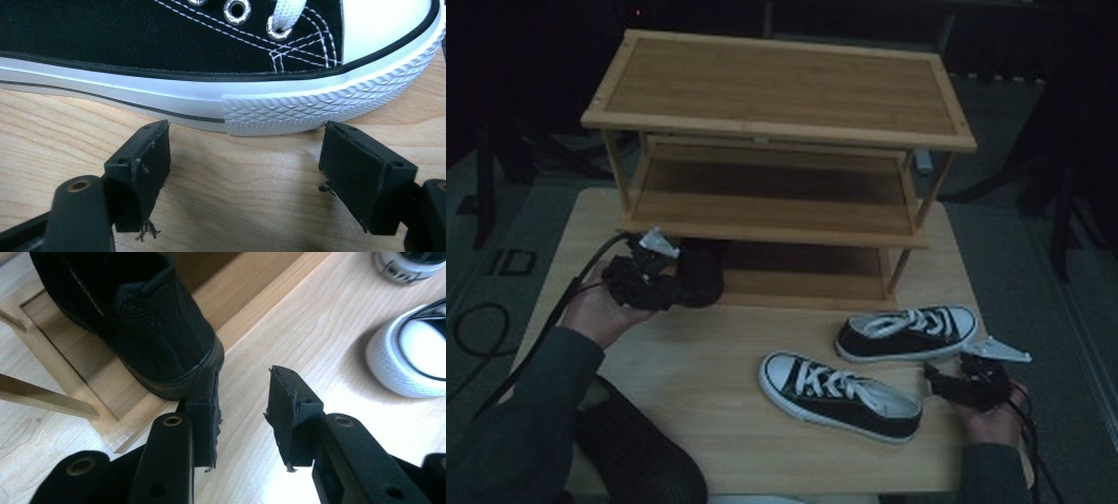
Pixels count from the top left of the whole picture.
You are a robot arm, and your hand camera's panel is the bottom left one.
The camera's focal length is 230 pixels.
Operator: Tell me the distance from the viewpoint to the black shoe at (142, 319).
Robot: 136 millimetres.
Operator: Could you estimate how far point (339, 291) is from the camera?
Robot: 269 millimetres.
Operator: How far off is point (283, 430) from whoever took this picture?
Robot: 88 millimetres.
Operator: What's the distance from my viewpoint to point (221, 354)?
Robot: 211 millimetres.
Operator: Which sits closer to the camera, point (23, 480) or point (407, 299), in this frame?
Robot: Point (23, 480).
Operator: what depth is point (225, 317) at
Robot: 255 millimetres.
